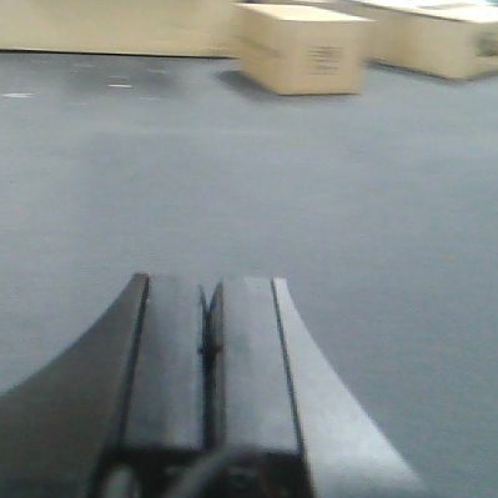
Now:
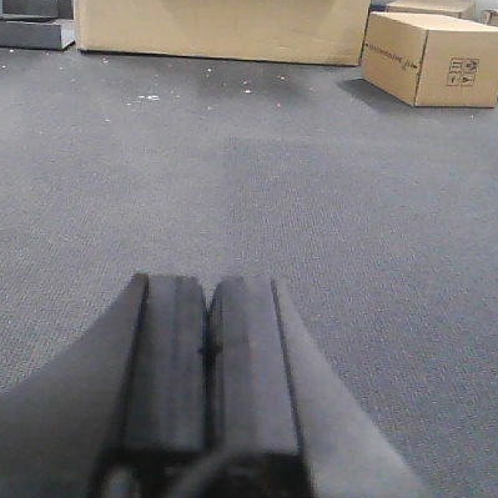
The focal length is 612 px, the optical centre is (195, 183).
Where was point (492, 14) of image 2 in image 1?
[355, 4]
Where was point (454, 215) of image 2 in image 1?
[313, 198]
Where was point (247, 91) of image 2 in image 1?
[118, 85]
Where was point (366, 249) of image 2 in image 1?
[225, 237]
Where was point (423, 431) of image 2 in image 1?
hidden
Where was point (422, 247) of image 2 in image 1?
[280, 232]
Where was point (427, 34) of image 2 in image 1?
[289, 24]
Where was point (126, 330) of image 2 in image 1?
on the gripper
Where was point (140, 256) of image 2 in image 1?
out of view
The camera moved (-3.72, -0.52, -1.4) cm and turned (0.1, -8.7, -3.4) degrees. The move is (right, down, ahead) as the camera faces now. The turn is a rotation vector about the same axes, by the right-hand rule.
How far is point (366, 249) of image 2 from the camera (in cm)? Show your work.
In image 1: (225, 237)
Lens distortion: small
With the camera's turn undone = (225, 237) rotated by (-0.1, 8.7, 3.4) degrees = (316, 244)
Shift in x = 316 - 366 = -50 px
Pixels from centre = 316 - 195 = 121 px
Depth = (focal length * move right - pixels from centre * move ahead) / shift = (612 * (-3.72) - 121 * (-1.4)) / (-50) = (-2276.64 - (-169.4)) / (-50) = -2107.24 / (-50) = 42.1 cm
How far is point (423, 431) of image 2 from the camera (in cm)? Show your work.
In image 1: hidden, so can't triangulate
Depth by eye: about 27.2 cm
